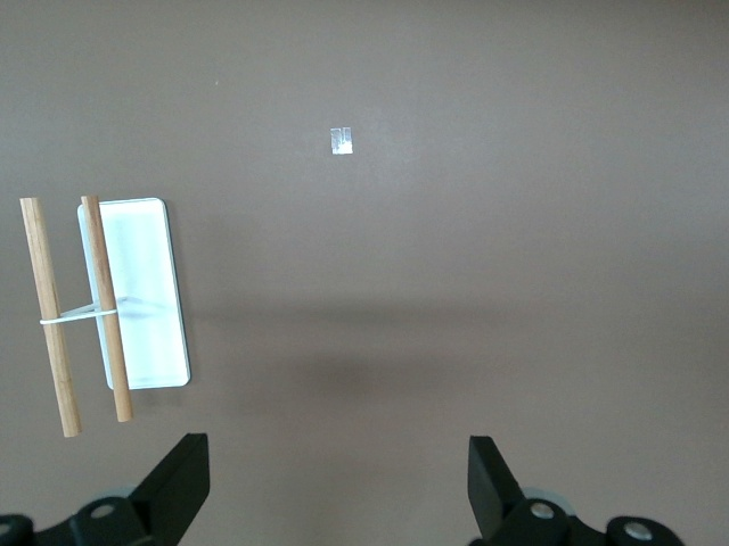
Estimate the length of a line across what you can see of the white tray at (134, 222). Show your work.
Real span: about 23.7 cm
Edge pixels: (131, 200), (160, 387)
Span in pixels = sqrt((160 - 131)^2 + (387 - 200)^2) = 189 px
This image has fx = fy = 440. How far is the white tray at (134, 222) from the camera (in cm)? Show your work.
Distance = focal length * real span / span in pixels = 440 * 23.7 / 189 = 55.2 cm
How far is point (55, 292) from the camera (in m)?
0.423
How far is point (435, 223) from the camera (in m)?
0.534
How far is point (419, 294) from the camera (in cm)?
54.8
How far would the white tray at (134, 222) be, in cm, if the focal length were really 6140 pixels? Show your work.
Distance = focal length * real span / span in pixels = 6140 * 23.7 / 189 = 769.9 cm
